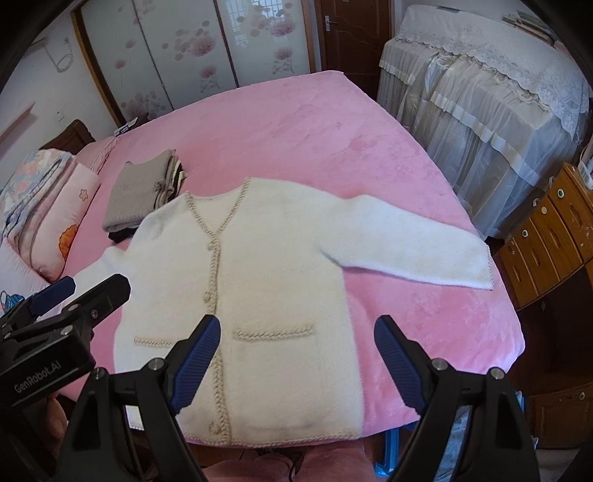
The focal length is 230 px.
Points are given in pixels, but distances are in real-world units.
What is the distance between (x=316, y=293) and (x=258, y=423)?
26.1cm

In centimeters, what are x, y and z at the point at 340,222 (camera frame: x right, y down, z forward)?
(9.3, -7.0, 48.5)

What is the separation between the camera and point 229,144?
75.5 cm

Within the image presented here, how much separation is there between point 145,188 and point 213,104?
86.1cm

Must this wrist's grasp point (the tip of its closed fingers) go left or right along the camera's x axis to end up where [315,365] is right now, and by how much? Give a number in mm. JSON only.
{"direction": "right", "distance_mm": 29}

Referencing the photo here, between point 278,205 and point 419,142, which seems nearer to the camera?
point 278,205

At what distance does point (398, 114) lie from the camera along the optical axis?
1261 mm

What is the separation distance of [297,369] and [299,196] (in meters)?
0.386

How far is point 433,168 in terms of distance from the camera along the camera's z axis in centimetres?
56.0

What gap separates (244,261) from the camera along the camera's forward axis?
0.469 m

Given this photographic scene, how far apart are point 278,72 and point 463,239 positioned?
2.060m

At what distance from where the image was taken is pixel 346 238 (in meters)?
0.463

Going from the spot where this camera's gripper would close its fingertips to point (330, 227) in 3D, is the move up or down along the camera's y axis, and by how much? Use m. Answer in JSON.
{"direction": "up", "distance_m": 0.095}

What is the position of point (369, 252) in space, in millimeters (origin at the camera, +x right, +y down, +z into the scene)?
(146, -6, 444)

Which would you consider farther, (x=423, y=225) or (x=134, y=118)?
(x=134, y=118)

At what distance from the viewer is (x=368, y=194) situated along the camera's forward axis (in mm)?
509

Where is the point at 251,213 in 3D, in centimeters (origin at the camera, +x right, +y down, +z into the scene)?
(-10.8, -9.9, 53.4)

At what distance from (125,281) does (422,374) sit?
0.165 m

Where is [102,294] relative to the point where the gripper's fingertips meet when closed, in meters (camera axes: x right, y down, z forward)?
(-0.109, -0.015, -0.038)

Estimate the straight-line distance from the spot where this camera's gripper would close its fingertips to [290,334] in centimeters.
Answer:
26.6

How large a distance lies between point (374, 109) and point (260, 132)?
47.8 centimetres

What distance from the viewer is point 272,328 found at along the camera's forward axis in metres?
0.384

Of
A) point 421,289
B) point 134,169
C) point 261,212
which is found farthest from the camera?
point 134,169

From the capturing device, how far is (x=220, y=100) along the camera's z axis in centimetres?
109.3

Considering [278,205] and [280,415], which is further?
[278,205]

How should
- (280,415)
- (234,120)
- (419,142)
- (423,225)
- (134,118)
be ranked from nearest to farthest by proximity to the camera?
(280,415), (423,225), (234,120), (419,142), (134,118)

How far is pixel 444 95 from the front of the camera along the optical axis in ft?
2.498
